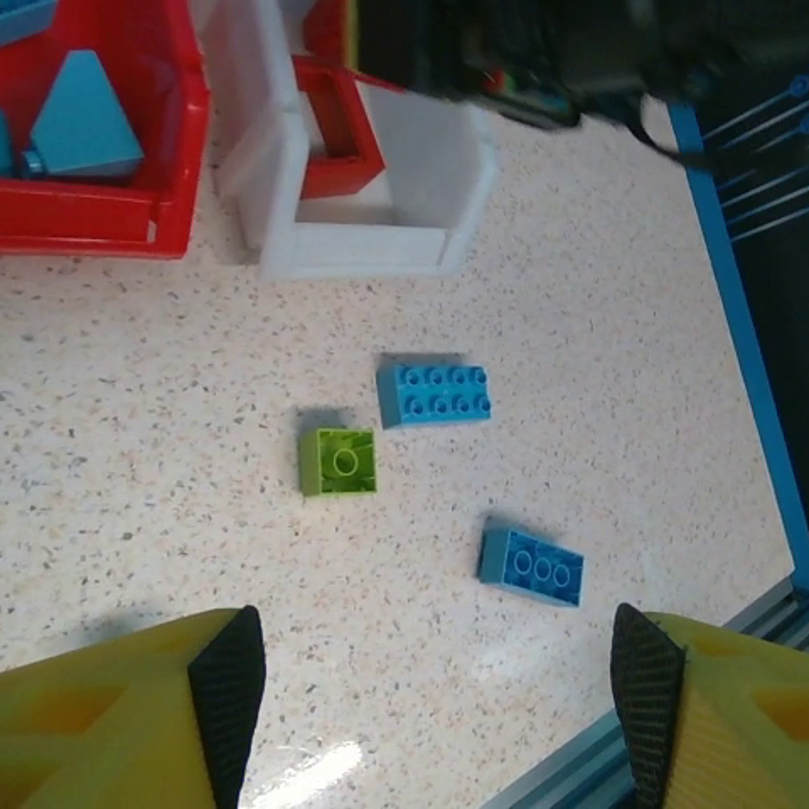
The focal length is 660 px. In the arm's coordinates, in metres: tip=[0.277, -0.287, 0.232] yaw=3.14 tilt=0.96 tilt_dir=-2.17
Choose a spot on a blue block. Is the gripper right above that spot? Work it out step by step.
Blue block: pixel (525, 565)
Spot straight below the gripper: (100, 606)
Offset right in the picture ≈ 0.215 m
Offset up in the picture ≈ 0.021 m
Picture right, in the arm's axes = (cos(yaw), sin(yaw)) = (cos(3.14), sin(3.14)) = (-1.000, 0.002)
Picture up, in the arm's axes = (-sin(yaw), cos(yaw)) = (-0.002, -1.000)
Move = offset right × picture right + offset up × picture up = 0.215 × (-1.000, 0.002) + 0.021 × (-0.002, -1.000) = (-0.215, -0.021) m
Goal = tip + move = (0.277, -0.287) + (-0.215, -0.021) = (0.062, -0.308) m
Length of the move = √((-0.215)² + (-0.021)²) = 0.216 m
Lined up (within 0.02 m)? 0.216 ≥ 0.02, so no
